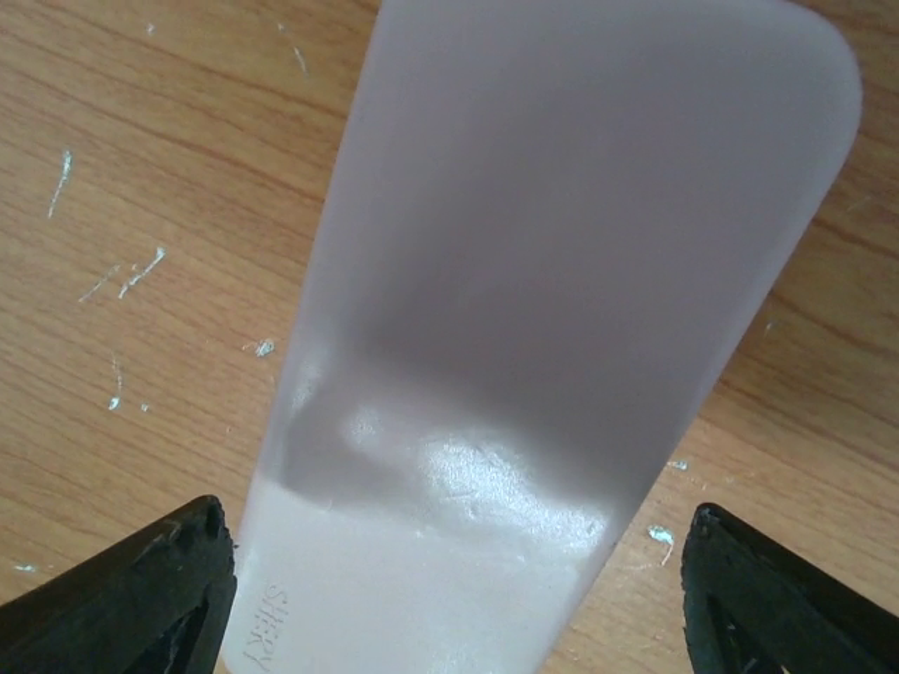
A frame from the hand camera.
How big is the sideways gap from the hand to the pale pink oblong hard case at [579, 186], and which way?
18 mm to the right
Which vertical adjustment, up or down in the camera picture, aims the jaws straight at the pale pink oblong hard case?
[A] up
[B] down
[A] up
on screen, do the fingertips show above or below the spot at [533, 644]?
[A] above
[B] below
[A] above
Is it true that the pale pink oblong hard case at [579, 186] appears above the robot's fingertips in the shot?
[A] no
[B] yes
[B] yes
